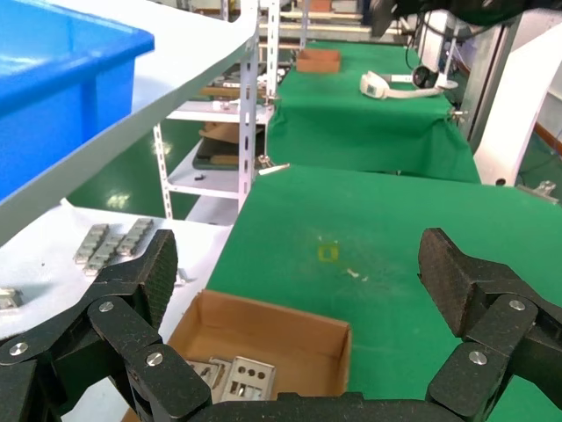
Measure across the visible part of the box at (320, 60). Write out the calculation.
Actual span ~ 18.2 cm
Edges: (297, 60), (340, 60)
Span in pixels = 340 - 297 = 43 px
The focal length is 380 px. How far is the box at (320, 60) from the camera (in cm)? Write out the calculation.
Depth = focal length * actual span / span in pixels = 380 * 18.2 / 43 = 160.8 cm
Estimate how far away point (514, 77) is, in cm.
156.7
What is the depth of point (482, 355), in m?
0.08
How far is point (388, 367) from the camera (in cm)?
43.5
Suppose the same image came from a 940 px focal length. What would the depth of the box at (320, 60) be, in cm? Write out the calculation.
Depth = focal length * actual span / span in pixels = 940 * 18.2 / 43 = 397.9 cm
